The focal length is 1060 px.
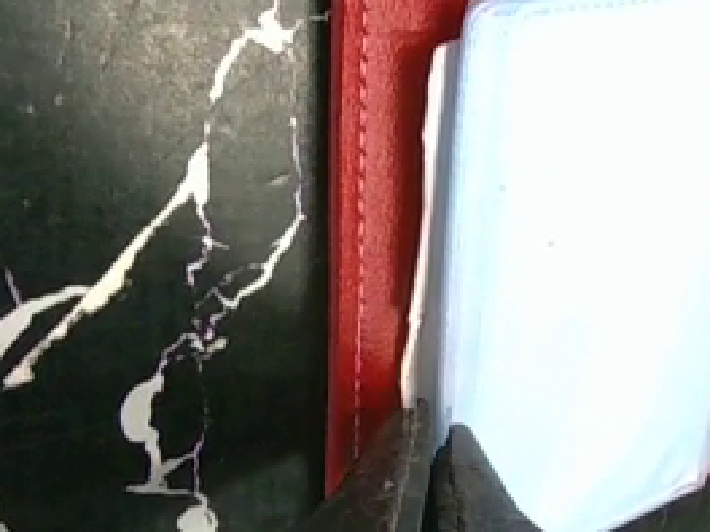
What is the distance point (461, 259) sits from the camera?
138 millimetres

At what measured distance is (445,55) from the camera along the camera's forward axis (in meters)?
0.126

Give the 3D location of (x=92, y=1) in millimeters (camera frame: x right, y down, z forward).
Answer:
(-27, -28, 114)

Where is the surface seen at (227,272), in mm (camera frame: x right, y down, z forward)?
(-16, 1, 135)

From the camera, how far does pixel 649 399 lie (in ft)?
0.558

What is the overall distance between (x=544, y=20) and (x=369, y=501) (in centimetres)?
6.2

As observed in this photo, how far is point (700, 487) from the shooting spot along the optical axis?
0.209 metres

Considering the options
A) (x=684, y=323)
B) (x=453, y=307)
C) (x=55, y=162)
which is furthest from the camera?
(x=684, y=323)

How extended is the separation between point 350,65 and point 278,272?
2.9 centimetres

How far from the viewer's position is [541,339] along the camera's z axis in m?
0.151

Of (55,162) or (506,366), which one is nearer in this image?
(55,162)

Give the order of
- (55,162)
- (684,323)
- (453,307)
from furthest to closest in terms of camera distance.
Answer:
(684,323), (453,307), (55,162)

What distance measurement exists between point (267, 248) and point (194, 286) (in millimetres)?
10

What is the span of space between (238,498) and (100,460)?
23mm

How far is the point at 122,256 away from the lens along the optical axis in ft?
0.420

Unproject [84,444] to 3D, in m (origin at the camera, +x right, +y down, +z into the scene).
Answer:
(-0.034, 0.023, 0.137)

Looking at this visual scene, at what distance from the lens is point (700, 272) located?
0.164 meters

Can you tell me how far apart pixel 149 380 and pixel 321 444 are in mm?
30

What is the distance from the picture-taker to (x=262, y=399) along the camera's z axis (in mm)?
147

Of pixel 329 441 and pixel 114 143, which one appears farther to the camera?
pixel 329 441

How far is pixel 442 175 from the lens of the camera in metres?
0.133

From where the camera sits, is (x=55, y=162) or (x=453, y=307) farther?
(x=453, y=307)

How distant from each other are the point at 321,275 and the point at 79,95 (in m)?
0.041
